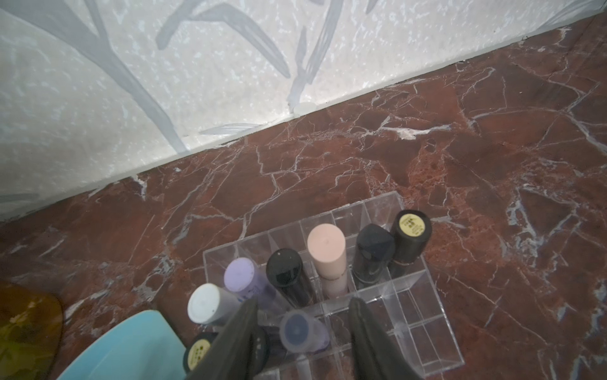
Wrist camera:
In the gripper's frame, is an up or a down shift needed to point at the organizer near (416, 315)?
Down
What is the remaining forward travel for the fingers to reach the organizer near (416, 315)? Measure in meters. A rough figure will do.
0.05 m
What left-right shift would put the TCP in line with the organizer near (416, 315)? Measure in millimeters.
Right 91 mm
